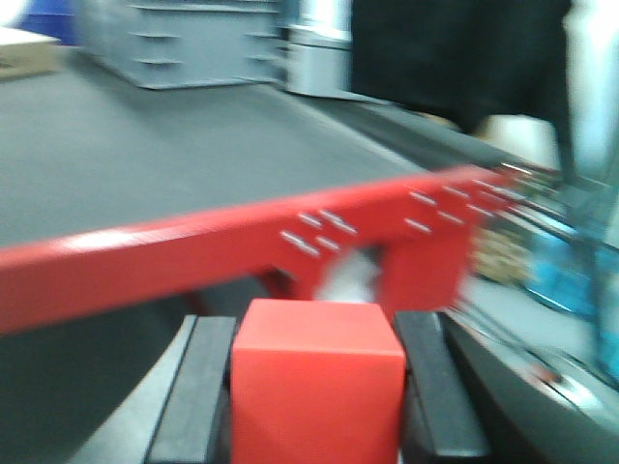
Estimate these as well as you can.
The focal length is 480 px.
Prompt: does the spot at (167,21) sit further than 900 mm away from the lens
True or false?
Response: true

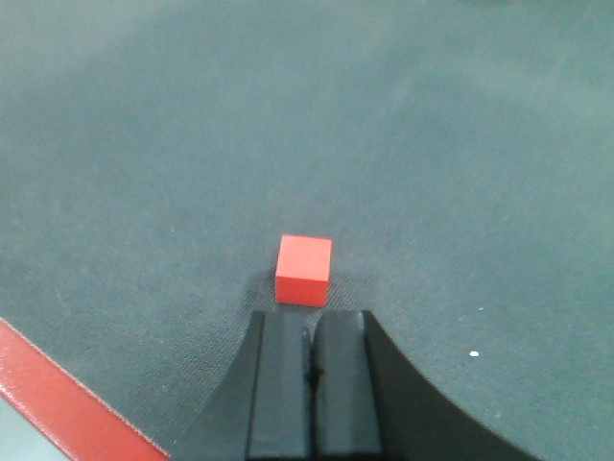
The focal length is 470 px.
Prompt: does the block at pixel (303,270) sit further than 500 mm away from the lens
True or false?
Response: false

